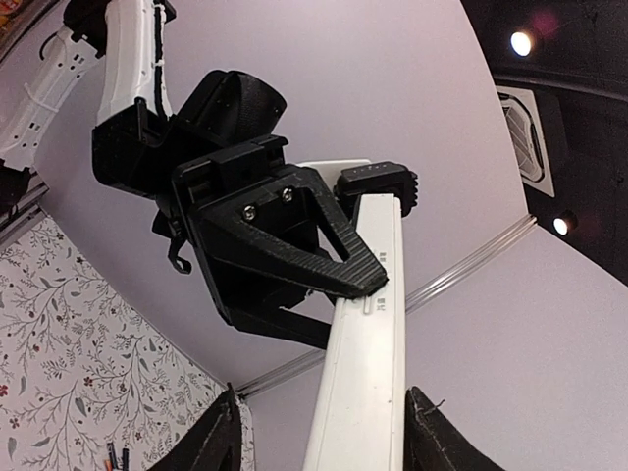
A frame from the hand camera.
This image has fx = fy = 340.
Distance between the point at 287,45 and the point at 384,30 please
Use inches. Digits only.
7.2
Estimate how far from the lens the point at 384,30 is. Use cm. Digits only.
54.1
